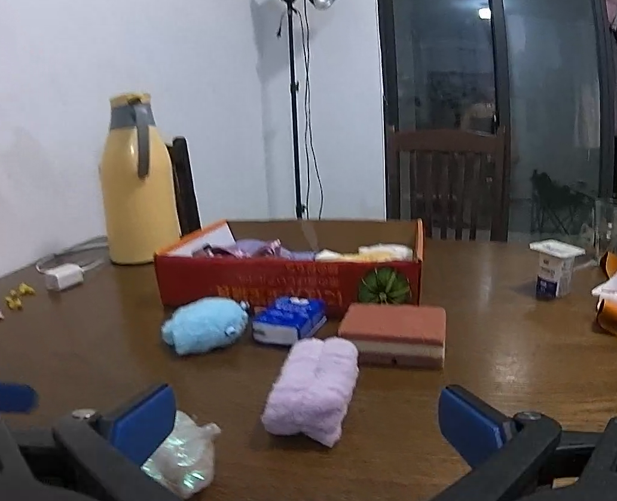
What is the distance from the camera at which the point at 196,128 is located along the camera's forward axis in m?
1.57

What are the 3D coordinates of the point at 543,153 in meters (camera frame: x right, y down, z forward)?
(1.201, -0.517, 2.022)

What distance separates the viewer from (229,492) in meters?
0.24

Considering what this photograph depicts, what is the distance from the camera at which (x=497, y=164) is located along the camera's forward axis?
1305mm

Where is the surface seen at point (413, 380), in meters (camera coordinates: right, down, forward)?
(0.090, 0.110, 0.361)

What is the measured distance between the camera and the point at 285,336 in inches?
16.95

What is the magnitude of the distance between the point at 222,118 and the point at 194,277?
1.40 metres

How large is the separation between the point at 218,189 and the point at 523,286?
140.8 cm

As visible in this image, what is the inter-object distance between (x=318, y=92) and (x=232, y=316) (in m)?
1.86

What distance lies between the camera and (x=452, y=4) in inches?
75.90

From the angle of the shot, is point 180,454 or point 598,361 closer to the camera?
point 180,454

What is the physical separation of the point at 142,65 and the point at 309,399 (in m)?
1.26

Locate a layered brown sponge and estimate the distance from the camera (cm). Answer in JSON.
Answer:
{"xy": [393, 335], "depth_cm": 38.4}

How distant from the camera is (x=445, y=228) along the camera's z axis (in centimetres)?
159.2

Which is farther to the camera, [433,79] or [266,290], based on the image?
[433,79]

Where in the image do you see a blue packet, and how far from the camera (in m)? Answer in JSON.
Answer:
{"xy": [288, 321], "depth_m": 0.439}

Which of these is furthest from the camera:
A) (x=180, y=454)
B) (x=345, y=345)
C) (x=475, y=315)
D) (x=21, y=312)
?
(x=21, y=312)

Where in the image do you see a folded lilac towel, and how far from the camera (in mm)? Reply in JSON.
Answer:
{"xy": [313, 388], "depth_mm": 293}

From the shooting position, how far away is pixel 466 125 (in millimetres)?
2089

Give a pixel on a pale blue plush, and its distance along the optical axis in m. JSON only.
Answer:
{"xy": [206, 326], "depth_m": 0.423}

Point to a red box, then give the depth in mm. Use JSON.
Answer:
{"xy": [290, 281], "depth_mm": 499}

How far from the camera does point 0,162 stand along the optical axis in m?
0.75
